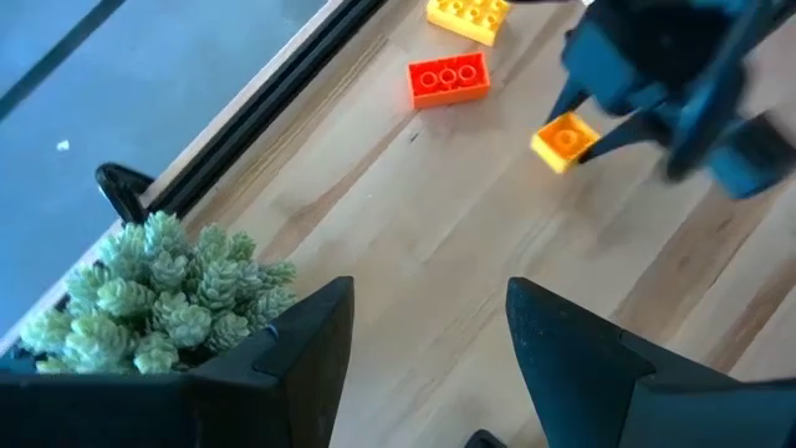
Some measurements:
fingertips—the green spiky plant seen at [163, 293] distance, in inches? A rough figure will do. Format: JSON
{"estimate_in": 7}
What translation of the gripper, in its own frame, lands the fingertips on the red block seen at [449, 79], in inches? A rough figure will do. Format: JSON Use signs: + is right and down and forward.
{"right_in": 1, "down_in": -2, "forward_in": 10}
